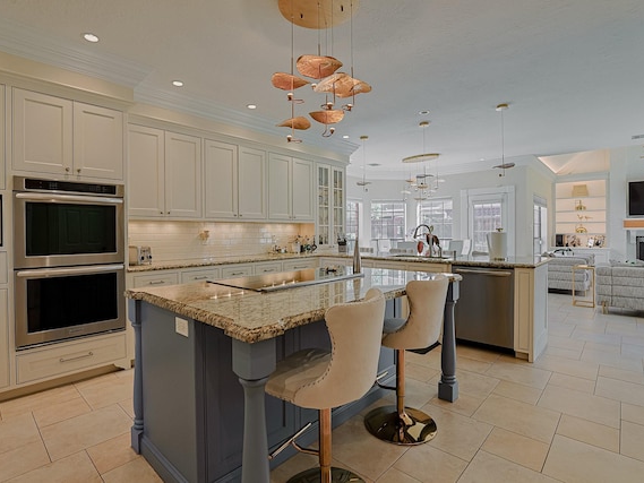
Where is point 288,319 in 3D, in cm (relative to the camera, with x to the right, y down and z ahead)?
(-14, 31, 139)

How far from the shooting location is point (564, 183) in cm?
1027

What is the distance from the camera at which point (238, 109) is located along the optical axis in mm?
4423

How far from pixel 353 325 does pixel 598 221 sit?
11300mm

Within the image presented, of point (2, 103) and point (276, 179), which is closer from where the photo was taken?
point (2, 103)

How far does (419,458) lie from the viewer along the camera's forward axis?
2.02m

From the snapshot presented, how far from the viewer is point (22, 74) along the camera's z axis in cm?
269

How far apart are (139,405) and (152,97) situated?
3.17 m

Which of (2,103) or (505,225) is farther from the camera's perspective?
(505,225)

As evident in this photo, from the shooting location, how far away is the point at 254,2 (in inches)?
92.4

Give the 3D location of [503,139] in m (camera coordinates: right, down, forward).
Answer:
(3.21, -1.81, 6.31)

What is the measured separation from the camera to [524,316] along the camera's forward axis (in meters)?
3.49

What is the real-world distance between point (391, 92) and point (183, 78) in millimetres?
2230

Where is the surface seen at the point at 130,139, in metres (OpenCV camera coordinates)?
(-2.02, -1.07, 3.65)

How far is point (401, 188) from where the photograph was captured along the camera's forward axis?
9832mm

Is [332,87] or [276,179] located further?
[276,179]

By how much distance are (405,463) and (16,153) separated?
3.54 meters

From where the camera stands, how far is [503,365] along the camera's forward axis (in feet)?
11.2

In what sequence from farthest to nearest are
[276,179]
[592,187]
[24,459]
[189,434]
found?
[592,187], [276,179], [24,459], [189,434]

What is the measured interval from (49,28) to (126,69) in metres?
0.62

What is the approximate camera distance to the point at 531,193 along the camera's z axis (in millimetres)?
8122

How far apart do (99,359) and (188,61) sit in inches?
112

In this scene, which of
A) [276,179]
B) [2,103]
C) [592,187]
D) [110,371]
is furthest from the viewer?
[592,187]
